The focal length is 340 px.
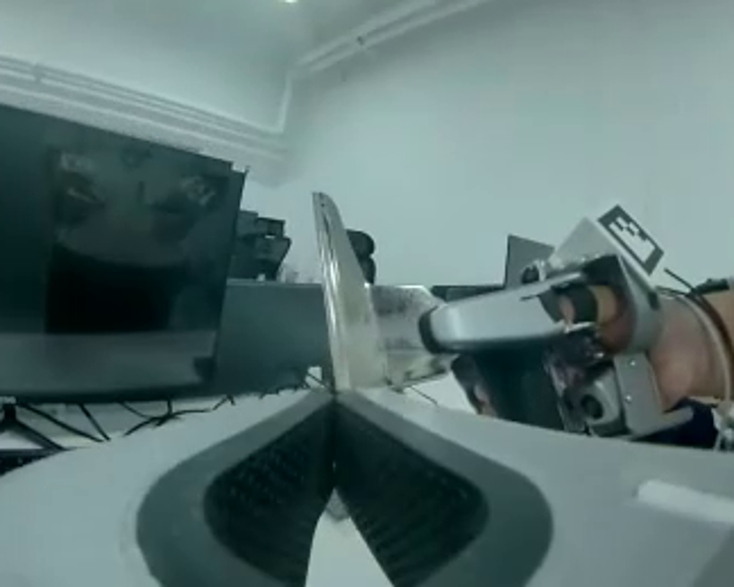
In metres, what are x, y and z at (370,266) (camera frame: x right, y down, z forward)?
(0.023, -0.174, 2.211)

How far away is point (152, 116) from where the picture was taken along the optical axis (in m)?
2.663

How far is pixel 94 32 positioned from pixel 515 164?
12.729 ft

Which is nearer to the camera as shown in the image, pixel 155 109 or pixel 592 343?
pixel 592 343

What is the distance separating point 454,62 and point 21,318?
294.5cm

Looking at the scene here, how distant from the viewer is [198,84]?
290.2 centimetres

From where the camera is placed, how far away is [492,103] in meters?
2.124

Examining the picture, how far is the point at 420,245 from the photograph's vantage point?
103.40 inches

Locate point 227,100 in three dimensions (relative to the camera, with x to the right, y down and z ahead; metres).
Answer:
(-1.528, -2.095, 3.173)

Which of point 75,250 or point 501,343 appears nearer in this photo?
point 501,343

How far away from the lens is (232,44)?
295.2 centimetres

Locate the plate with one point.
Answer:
[336, 304]

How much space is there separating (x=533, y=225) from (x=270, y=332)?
1.869m

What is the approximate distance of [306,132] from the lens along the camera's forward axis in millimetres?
3612

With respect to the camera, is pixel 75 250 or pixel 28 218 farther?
pixel 75 250

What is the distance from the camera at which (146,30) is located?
233.4 centimetres

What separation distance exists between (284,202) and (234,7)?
2.293 m

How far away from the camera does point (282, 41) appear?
3230 millimetres
